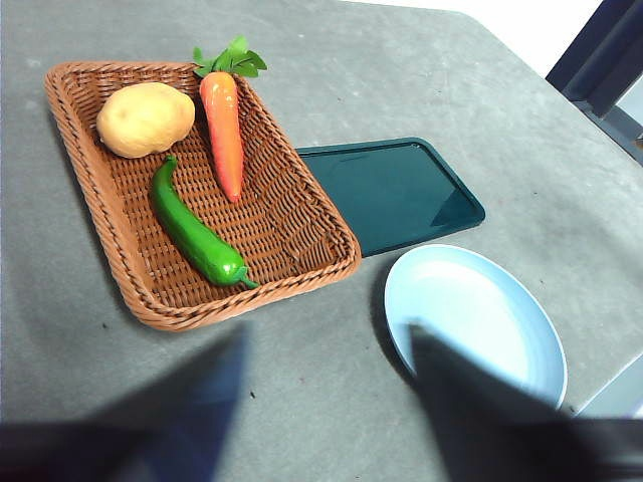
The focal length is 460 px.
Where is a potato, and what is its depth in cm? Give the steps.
Pixel: (146, 119)
Endpoints: (97, 131), (194, 106)
Span in pixels = √((194 - 97)² + (131 - 106)²) = 100 px
Real span ≈ 9.2 cm
Depth = focal length · real span / span in pixels = 460 · 9.2 / 100 = 42.3 cm
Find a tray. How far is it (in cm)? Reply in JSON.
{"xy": [387, 192], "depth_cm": 56.6}
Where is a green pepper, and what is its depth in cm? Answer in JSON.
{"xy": [193, 229], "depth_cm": 38.2}
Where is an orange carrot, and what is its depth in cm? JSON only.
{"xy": [223, 121], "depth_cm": 46.6}
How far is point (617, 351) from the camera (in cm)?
53.8
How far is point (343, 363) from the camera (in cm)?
40.1
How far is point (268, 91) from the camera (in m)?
0.621
